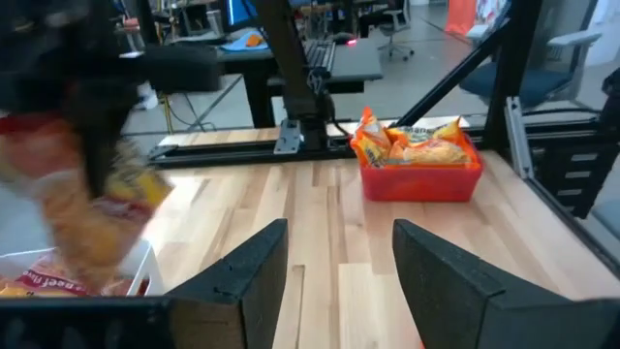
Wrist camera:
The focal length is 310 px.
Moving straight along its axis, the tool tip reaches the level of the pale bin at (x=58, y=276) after 7 inches.
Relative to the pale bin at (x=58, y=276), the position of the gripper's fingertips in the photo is higher.
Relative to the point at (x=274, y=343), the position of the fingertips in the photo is higher.
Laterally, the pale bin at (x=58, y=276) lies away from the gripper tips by 11 inches to the left.
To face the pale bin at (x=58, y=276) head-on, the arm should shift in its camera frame down.
